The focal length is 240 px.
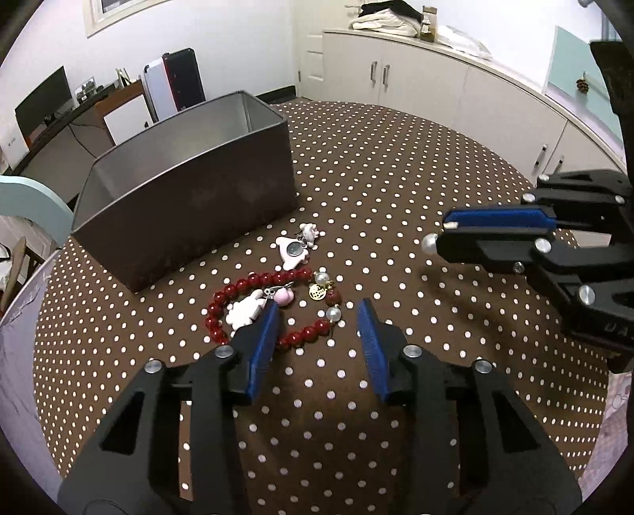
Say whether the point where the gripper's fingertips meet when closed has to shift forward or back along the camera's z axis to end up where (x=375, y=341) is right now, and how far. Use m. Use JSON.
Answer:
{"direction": "back", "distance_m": 0.044}

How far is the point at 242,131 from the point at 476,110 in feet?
2.739

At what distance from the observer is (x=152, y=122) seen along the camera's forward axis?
102.9 centimetres

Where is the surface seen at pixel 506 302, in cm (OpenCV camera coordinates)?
(12.3, 3.8, 12.3)

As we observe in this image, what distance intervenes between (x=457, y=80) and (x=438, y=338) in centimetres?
90.0

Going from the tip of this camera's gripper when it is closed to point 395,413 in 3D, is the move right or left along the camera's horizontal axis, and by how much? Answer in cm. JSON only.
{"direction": "right", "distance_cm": 3.7}

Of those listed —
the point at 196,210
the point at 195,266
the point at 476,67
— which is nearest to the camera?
the point at 196,210

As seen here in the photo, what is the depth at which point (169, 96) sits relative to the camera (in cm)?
105.4

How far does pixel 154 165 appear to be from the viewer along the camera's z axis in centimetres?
16.6

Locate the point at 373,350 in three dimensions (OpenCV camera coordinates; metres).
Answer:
(0.021, 0.039, 0.084)

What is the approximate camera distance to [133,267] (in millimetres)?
120

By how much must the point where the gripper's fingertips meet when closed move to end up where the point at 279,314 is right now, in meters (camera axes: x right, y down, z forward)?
(-0.020, 0.002, -0.004)

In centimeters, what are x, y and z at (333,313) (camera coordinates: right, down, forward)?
(0.8, 3.5, 12.2)

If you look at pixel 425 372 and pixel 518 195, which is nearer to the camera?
pixel 425 372

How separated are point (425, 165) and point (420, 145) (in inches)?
1.44

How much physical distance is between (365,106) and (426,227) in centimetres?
21.3

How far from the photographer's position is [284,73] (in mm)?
1910

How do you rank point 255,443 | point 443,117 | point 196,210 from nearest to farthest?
point 255,443 → point 196,210 → point 443,117

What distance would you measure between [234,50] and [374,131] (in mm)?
2083

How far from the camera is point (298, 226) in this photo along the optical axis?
16.4cm

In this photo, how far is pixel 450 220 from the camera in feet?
0.339

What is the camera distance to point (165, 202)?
109 mm

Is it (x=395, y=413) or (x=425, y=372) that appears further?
(x=395, y=413)

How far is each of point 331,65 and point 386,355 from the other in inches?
53.53

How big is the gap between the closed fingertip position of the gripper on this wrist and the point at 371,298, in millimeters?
30

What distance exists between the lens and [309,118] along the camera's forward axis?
0.264 meters

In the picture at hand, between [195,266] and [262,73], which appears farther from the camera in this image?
[262,73]
